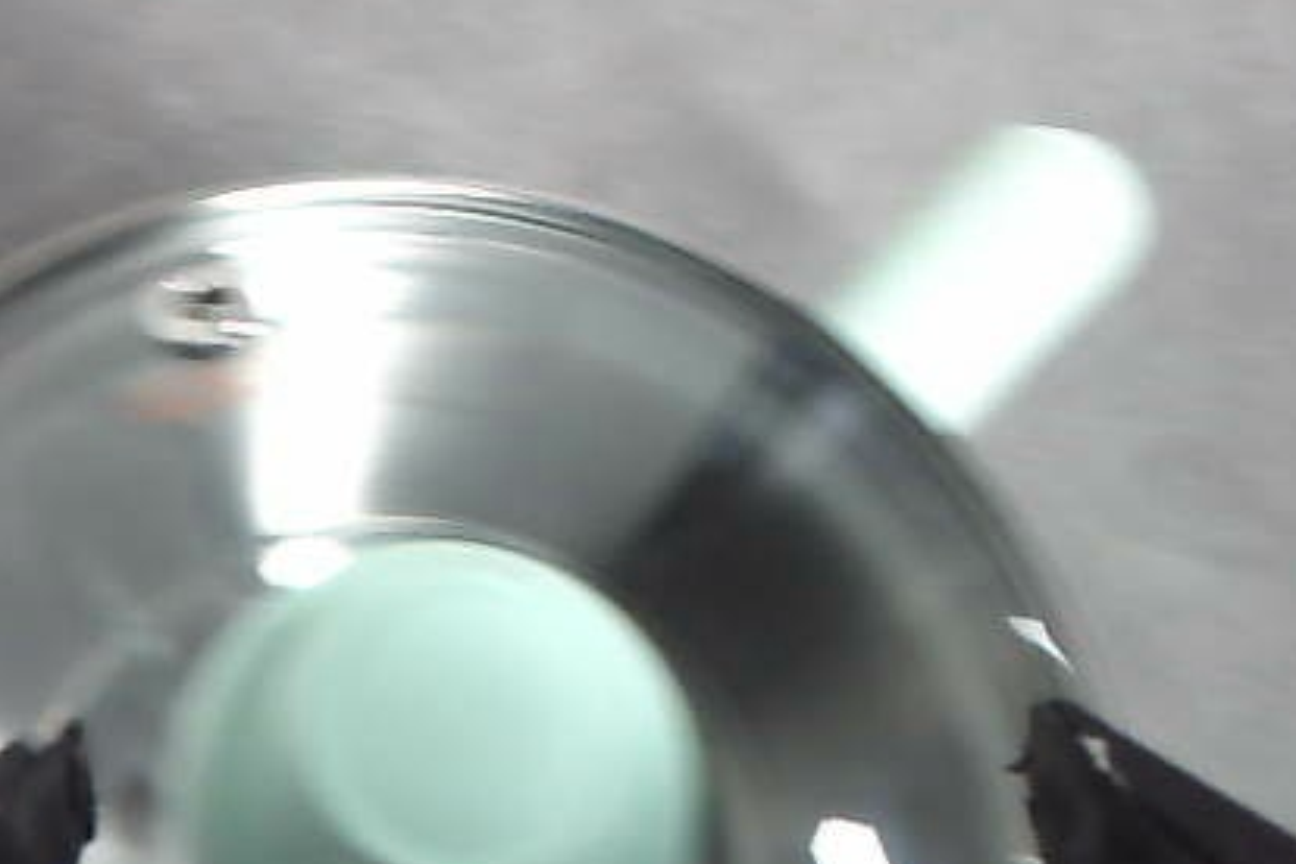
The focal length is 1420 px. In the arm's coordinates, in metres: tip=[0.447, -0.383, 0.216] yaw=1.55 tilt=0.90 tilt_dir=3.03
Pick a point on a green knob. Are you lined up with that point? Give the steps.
Green knob: pixel (436, 796)
Spot straight below the gripper: (573, 753)
Gap right in the image: about -0.012 m
Gap up in the image: about -0.005 m
Image right, in the arm's axes = (cos(yaw), sin(yaw)) = (cos(1.55), sin(1.55)) = (0.021, 1.000)
Image up, in the arm's axes = (-sin(yaw), cos(yaw)) = (-1.000, 0.021)
Move = gap right * image right + gap up * image up = -0.012 * (0.021, 1.000) + (-0.005) * (-1.000, 0.021) = (0.005, -0.012) m
Goal = tip + move = (0.447, -0.383) + (0.005, -0.012) = (0.452, -0.395) m
Length of the move = sqrt(0.005^2 + (-0.012)^2) = 0.013 m
Lined up (within 0.02 m)? 0.013 < 0.02, so yes
